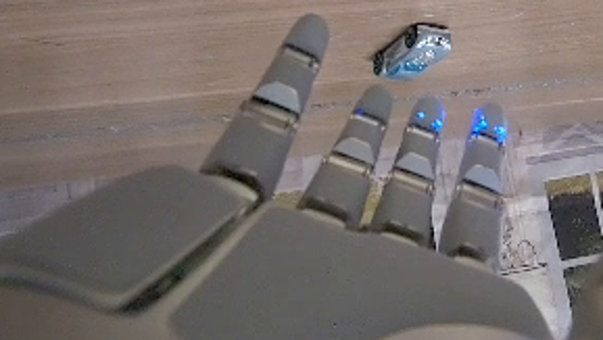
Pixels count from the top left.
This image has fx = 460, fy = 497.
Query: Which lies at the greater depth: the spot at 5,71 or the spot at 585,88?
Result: The spot at 585,88
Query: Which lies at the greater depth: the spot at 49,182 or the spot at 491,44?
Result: The spot at 49,182
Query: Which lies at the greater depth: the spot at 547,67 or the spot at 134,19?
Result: The spot at 547,67
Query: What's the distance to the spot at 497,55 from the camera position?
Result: Around 35.7 centimeters
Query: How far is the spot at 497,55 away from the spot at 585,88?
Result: Around 20.7 centimeters
